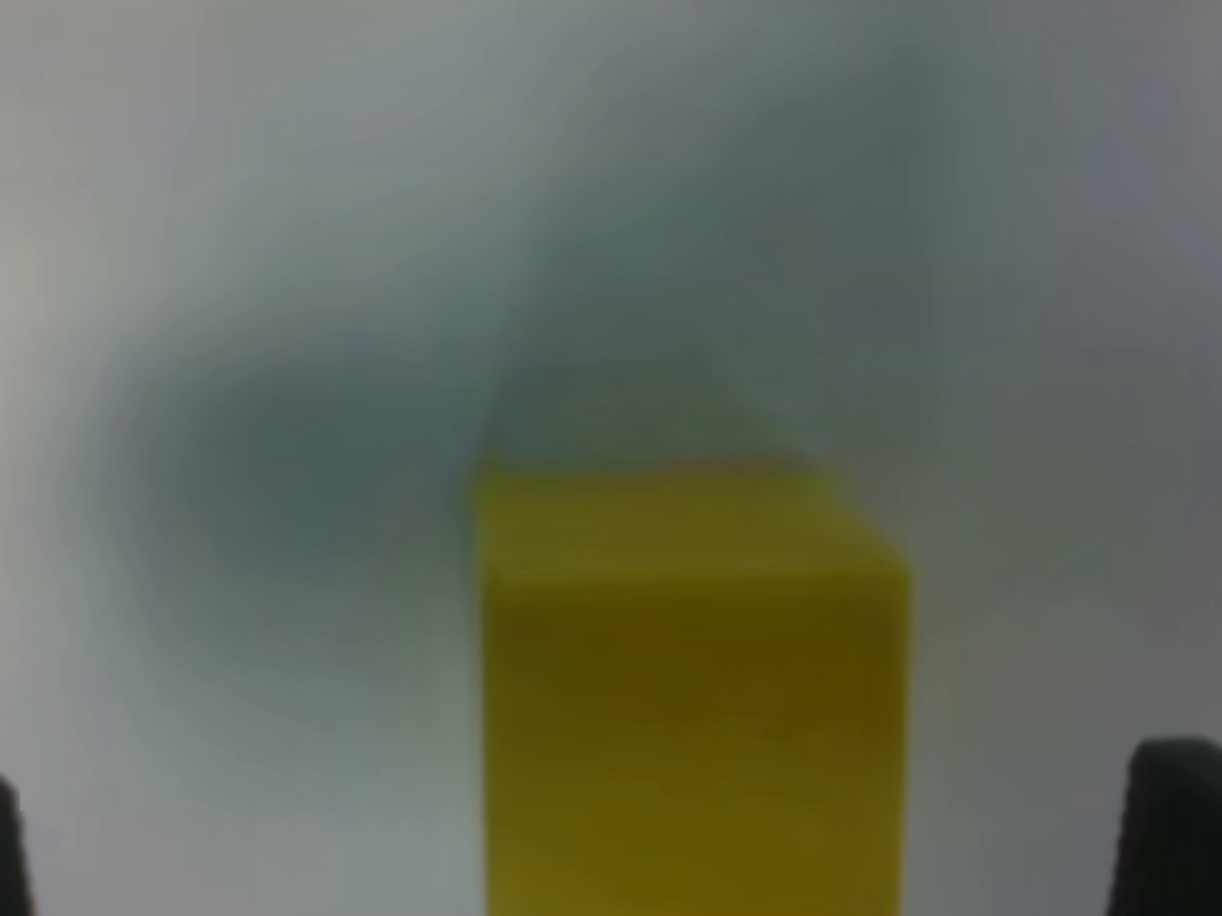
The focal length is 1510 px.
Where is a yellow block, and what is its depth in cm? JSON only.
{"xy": [698, 626], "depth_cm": 13.8}
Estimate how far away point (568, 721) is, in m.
0.138
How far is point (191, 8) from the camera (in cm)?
16.0
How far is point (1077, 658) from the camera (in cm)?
18.5
